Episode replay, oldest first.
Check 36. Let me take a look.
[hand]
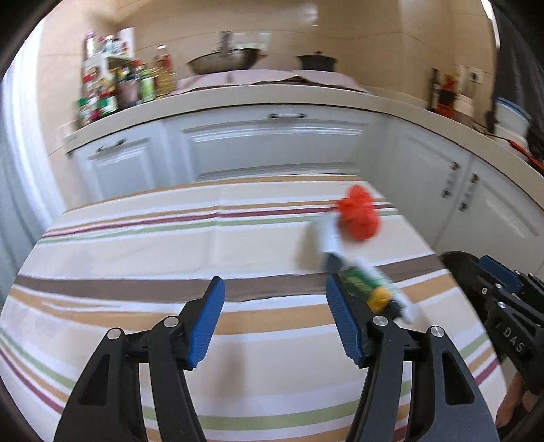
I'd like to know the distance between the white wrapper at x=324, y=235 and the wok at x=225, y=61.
30.2 in

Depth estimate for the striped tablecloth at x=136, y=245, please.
9.8 in

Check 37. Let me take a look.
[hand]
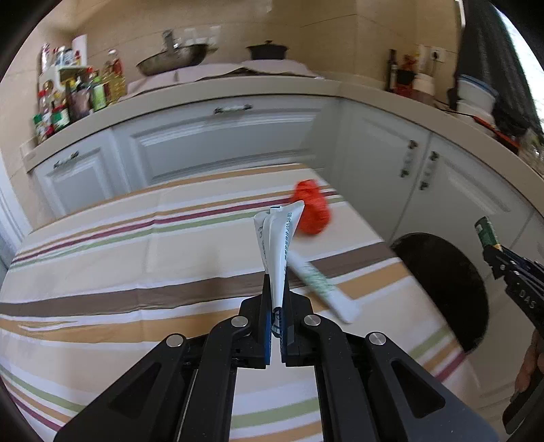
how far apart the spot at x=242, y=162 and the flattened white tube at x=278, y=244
25.6 in

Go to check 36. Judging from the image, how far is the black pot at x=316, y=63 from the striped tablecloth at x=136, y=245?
37.7 in

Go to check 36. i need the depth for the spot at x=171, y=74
25.7 in

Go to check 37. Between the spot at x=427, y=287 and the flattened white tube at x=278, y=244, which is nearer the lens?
the flattened white tube at x=278, y=244

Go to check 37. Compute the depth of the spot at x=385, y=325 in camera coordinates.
6.6 in

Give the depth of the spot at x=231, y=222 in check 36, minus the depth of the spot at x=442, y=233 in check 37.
-6.2 in

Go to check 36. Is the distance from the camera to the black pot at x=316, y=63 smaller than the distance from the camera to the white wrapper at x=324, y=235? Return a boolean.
false

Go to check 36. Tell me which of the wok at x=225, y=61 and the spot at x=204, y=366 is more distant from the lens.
the wok at x=225, y=61

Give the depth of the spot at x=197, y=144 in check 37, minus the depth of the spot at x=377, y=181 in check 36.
-8.4 in

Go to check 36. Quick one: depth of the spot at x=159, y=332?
2.5 in

